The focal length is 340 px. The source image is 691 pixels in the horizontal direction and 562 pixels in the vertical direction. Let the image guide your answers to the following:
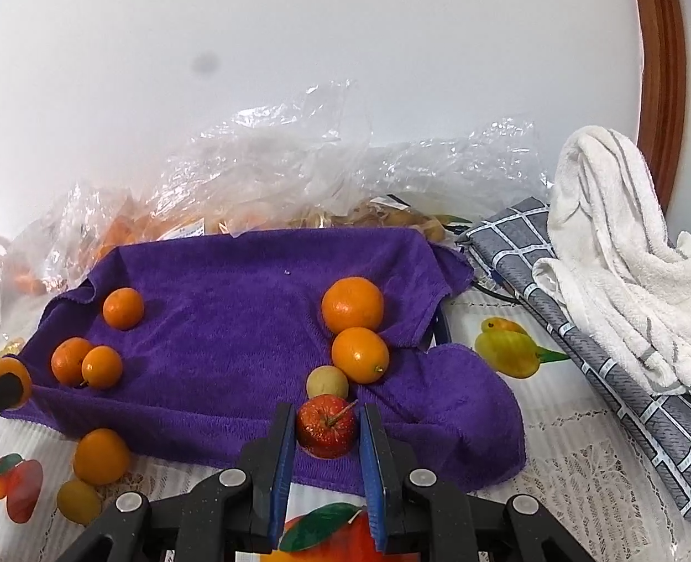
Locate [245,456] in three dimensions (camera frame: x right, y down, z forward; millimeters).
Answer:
(-27, 47, 80)

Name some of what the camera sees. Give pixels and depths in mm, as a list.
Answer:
- pale yellow fruit (327, 383): 176 mm
- small red fruit (326, 426): 103 mm

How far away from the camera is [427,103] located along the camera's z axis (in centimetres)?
35.3

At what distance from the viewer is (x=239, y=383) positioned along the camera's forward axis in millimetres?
201

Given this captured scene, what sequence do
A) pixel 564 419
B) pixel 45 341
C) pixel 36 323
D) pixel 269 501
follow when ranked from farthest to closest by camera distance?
pixel 36 323
pixel 45 341
pixel 564 419
pixel 269 501

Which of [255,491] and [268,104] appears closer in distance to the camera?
[255,491]

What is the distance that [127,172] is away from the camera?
38.5 centimetres

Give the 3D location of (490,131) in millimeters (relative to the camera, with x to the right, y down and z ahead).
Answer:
(144, -153, 297)

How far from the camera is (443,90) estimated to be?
0.34 meters

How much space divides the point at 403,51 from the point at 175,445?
41.9 cm

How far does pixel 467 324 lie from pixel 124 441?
24.5 centimetres

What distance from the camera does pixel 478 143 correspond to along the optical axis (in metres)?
0.27

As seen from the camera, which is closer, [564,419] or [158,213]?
[564,419]

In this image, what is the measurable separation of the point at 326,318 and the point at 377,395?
0.211 feet

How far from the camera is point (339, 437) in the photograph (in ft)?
0.34

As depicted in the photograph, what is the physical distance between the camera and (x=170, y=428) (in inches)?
5.55

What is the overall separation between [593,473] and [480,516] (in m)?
0.14

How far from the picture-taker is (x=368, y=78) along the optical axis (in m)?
0.34
